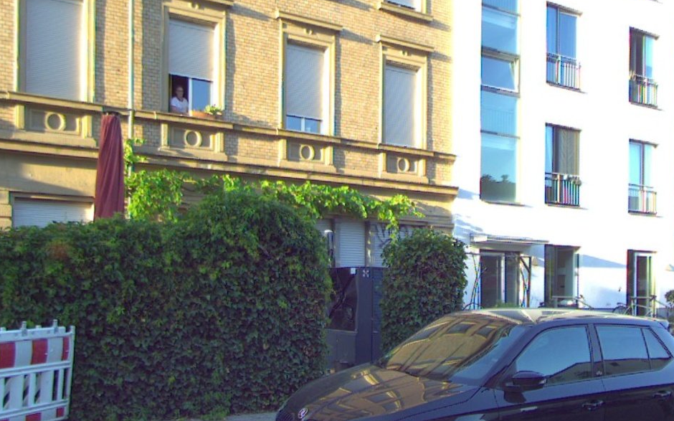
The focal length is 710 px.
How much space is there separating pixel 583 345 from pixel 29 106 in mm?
12222

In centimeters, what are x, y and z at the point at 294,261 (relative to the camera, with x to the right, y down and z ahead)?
(-55, 63, 898)

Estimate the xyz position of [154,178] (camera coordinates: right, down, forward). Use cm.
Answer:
(-382, -63, 1488)

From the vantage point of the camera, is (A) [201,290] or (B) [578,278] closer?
(A) [201,290]

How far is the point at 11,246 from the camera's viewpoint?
24.1 ft

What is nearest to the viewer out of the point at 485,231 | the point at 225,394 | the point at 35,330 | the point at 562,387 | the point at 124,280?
the point at 562,387

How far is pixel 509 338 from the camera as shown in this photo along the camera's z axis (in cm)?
524

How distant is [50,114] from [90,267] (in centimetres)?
773

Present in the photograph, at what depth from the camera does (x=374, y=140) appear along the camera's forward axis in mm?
18373

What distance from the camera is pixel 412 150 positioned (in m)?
19.2

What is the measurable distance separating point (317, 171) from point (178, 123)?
351 centimetres

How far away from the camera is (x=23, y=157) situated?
1404 cm

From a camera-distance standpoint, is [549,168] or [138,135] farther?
[549,168]

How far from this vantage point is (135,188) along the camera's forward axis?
49.1ft

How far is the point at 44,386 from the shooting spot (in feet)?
23.6

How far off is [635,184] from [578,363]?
800 inches

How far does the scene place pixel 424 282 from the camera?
402 inches

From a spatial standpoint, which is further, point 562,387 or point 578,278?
point 578,278

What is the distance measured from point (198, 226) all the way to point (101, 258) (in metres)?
1.21

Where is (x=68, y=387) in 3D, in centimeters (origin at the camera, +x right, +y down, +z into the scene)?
(-293, 185, 751)

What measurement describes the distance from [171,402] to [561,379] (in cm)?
470

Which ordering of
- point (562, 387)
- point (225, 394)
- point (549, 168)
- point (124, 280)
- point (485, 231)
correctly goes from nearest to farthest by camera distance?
point (562, 387) → point (124, 280) → point (225, 394) → point (485, 231) → point (549, 168)

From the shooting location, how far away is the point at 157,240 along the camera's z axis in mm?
8175
